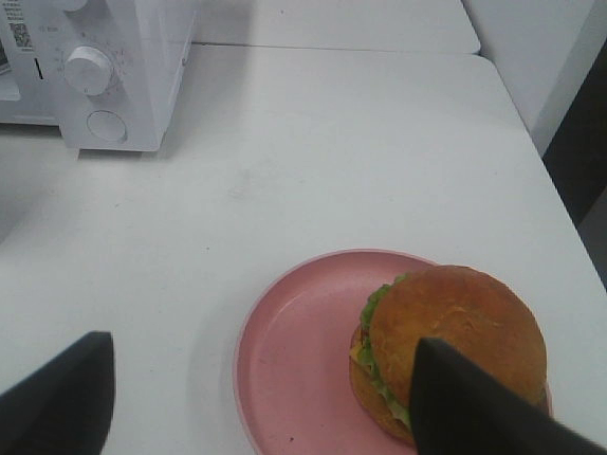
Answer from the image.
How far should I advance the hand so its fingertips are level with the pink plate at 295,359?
About 22.8 cm.
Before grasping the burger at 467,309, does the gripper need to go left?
no
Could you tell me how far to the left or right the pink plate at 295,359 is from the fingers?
It's 2.4 cm right.
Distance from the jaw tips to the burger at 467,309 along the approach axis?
Roughly 16.5 cm.
